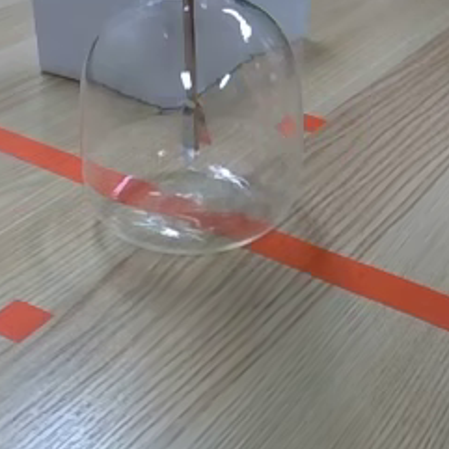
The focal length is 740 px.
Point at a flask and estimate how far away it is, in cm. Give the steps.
Pixel: (189, 112)
Opposite edges: (94, 40), (287, 40)
Span in the image = 287 - 94 = 193 px
Actual span ≈ 7.5 cm
Depth = focal length · actual span / span in the image = 740 · 7.5 / 193 = 28.8 cm
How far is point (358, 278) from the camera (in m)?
0.291
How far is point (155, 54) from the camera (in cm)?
26.8
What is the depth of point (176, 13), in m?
0.269
